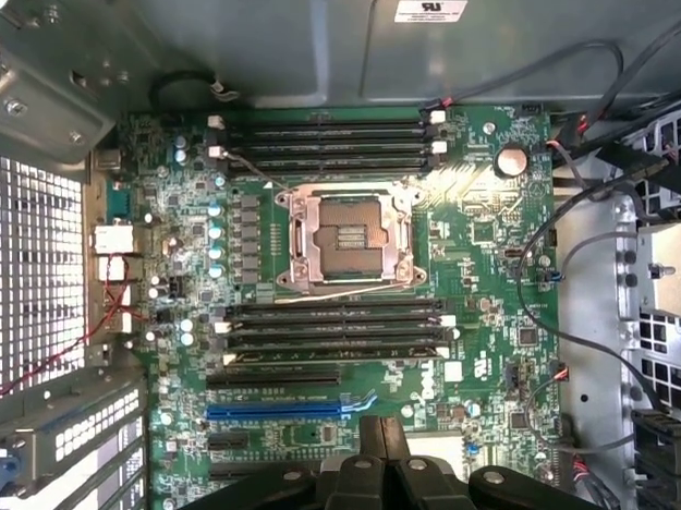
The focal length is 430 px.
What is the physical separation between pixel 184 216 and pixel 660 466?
0.330 meters

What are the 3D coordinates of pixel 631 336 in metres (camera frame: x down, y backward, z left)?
(0.060, -0.310, -0.213)

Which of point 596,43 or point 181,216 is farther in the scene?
point 181,216

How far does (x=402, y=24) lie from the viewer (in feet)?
0.668

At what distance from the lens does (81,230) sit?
25.7 cm

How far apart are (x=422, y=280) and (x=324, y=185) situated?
9.4cm

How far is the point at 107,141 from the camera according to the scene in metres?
0.281

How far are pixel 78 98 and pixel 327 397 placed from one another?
0.228m

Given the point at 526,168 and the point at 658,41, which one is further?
the point at 526,168

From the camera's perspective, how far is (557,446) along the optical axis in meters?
0.292

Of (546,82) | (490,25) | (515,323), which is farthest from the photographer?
(515,323)

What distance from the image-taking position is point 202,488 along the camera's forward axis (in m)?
0.290

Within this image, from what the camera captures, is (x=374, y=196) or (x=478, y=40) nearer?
(x=478, y=40)

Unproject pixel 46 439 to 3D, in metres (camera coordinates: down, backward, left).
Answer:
(0.083, -0.189, 0.132)

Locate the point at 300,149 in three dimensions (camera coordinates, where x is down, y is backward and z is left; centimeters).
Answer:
(-7.3, -29.8, 2.8)

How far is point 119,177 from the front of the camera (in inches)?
11.50

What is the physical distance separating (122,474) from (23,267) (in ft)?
0.457

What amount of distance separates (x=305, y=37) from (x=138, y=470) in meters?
0.282

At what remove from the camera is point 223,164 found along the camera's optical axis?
0.283 m

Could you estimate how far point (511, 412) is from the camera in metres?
0.294

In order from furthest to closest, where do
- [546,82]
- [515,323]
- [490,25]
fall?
[515,323] → [546,82] → [490,25]

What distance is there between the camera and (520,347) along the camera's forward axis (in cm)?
29.6

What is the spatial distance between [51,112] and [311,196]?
15.1 cm
